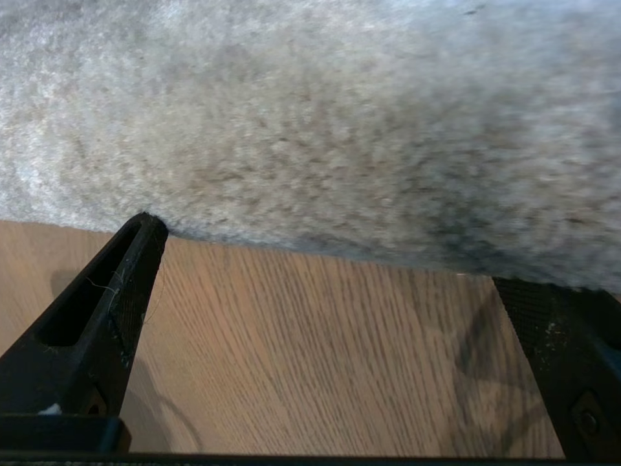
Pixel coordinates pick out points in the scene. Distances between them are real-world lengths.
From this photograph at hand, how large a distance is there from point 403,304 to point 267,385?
0.13 m

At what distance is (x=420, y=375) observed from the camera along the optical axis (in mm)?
220

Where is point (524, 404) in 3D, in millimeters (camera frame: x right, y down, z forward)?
(100, 80, 197)

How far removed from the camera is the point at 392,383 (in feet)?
0.76

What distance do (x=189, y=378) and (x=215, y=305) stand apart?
90 millimetres

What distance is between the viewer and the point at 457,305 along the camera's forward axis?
7.72 inches

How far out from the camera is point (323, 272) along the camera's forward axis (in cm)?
22.4

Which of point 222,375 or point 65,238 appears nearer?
point 222,375

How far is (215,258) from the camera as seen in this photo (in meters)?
0.26

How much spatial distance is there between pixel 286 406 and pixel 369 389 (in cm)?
7.1

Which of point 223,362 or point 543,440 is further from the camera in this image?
point 223,362

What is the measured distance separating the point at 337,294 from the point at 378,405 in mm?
73

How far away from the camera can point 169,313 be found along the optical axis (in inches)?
12.10

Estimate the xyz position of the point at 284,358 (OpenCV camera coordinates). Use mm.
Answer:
(-17, 80, 265)

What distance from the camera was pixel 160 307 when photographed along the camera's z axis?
309 millimetres

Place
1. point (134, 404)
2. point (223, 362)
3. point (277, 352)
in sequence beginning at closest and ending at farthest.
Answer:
point (277, 352), point (223, 362), point (134, 404)

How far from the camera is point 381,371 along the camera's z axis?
231 millimetres

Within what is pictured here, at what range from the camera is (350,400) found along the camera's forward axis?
250 mm

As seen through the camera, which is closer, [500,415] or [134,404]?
[500,415]

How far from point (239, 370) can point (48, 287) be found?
9.33 inches

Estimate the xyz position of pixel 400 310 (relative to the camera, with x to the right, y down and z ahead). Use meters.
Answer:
(0.045, 0.040, 0.211)

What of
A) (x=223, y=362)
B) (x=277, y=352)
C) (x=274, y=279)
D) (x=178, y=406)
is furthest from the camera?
(x=178, y=406)

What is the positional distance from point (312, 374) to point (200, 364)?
10.2 cm
